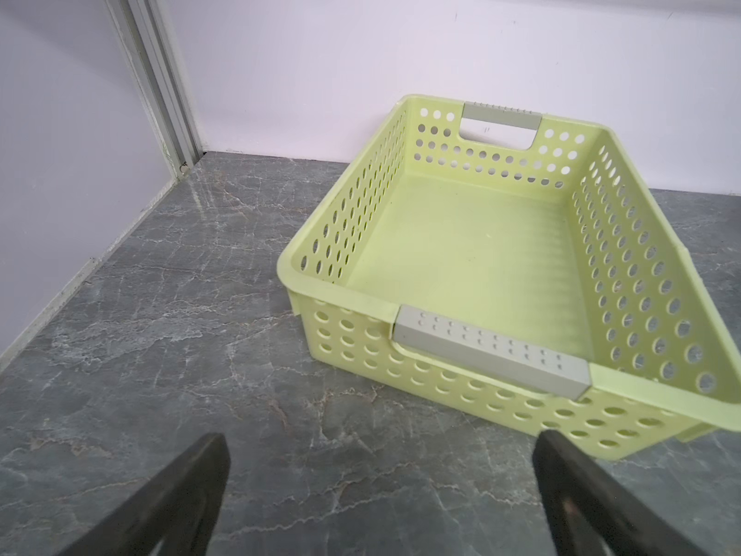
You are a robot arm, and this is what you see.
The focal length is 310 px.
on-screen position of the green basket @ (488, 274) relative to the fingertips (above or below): above
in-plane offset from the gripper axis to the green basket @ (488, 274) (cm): right: 10 / down: 4
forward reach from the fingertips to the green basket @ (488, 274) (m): 0.18
